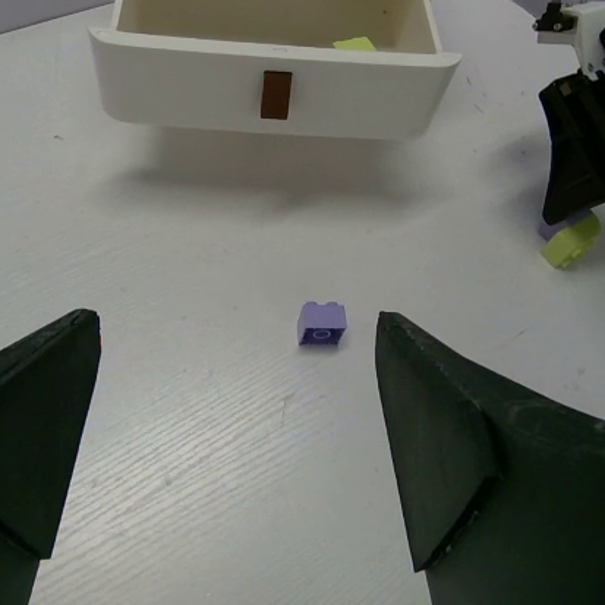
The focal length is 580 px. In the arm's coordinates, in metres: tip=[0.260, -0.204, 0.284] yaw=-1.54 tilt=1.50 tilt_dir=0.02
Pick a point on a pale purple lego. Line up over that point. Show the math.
Pale purple lego: pixel (323, 323)
Spot straight below the gripper: (204, 526)
Gap right in the picture ~ 0.078 m
Gap up in the picture ~ 0.134 m
Picture right, in the arm's axes = (cos(yaw), sin(yaw)) = (cos(-1.54), sin(-1.54)) = (0.031, -1.000)
Picture up, in the arm's axes = (-sin(yaw), cos(yaw)) = (1.000, 0.031)
Move = gap right * picture right + gap up * picture up = 0.078 * (0.031, -1.000) + 0.134 * (1.000, 0.031) = (0.136, -0.074) m
Target = tip + move = (0.260, -0.204) + (0.136, -0.074) = (0.396, -0.278) m
Length of the move = sqrt(0.136**2 + (-0.074)**2) = 0.155 m
Lined up before the move (within 0.02 m)? 0.155 >= 0.02, so no
